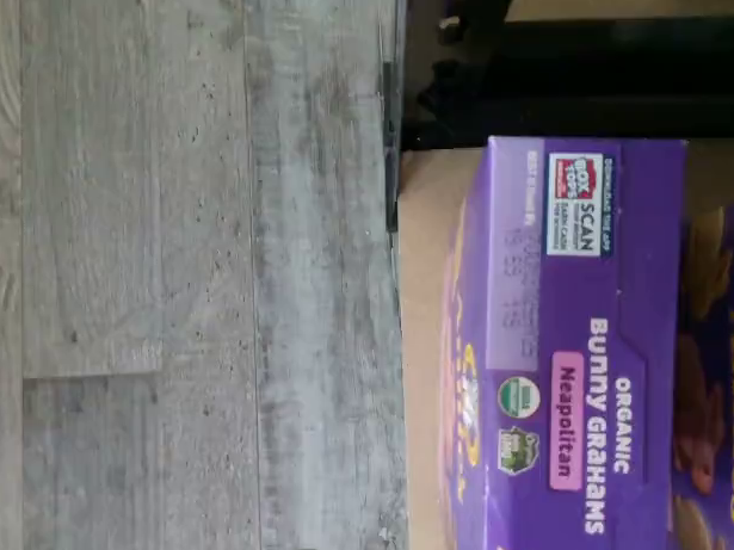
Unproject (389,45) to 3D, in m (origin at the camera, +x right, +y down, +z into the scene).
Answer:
(0.015, -0.146, 0.464)

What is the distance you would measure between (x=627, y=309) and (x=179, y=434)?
33.4cm

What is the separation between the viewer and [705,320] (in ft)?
0.809

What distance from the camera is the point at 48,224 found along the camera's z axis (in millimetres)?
455

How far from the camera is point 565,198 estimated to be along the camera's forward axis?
17.2 centimetres

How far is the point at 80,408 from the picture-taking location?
44.2 cm

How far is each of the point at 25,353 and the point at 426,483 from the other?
25.9 cm

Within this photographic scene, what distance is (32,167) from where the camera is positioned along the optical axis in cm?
45.9

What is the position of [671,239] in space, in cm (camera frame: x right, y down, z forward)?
(7.2, -0.8, 17.1)

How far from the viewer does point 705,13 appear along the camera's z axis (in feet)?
1.241

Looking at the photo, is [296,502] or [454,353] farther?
[296,502]

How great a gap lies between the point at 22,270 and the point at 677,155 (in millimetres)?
402

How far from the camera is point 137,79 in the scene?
463mm

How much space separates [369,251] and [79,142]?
195mm

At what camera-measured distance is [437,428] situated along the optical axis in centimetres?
36.6

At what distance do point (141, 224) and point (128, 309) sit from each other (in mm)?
53

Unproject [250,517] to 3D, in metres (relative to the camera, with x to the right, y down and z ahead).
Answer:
(-0.070, 0.146, 0.434)

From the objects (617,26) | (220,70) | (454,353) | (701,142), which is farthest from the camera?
(220,70)

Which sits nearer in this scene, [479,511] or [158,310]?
[479,511]

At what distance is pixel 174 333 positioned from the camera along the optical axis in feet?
1.464

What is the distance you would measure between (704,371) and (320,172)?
0.896 ft

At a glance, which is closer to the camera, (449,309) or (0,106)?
(449,309)

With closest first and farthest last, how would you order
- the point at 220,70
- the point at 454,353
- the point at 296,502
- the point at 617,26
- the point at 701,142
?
the point at 454,353 < the point at 617,26 < the point at 701,142 < the point at 296,502 < the point at 220,70
